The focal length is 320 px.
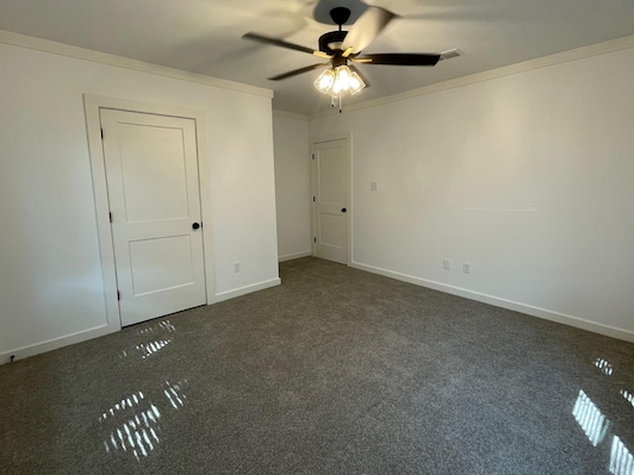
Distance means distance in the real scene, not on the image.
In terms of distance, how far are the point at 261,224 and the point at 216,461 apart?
267cm

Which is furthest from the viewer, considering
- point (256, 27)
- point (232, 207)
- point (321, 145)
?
point (321, 145)

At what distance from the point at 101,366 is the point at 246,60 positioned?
9.06 feet

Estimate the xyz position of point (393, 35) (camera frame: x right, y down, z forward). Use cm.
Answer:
(59, -154, 229)

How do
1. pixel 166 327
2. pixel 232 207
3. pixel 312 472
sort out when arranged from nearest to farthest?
pixel 312 472 → pixel 166 327 → pixel 232 207

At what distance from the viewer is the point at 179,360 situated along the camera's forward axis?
254cm

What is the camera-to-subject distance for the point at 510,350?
250 cm

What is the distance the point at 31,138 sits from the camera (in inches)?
98.1

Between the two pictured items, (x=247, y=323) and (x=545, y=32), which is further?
(x=247, y=323)

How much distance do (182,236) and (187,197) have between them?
412 mm

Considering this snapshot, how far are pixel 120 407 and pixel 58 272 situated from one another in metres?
1.37

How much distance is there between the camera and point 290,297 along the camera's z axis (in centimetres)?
378

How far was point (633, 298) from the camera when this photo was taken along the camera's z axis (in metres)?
2.50

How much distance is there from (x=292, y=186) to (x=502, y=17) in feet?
12.1

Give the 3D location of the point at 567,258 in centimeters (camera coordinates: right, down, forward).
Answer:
(231, 19, 279)

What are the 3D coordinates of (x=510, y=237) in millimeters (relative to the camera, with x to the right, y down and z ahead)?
(1995, -7, 3147)

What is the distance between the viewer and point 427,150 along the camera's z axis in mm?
3690

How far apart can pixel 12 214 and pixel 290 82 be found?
8.84 ft

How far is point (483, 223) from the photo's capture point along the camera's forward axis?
334 cm

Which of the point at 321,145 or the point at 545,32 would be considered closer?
the point at 545,32

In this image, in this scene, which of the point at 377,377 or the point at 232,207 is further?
the point at 232,207

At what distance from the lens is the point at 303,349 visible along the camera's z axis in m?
2.64

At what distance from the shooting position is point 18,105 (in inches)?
95.4
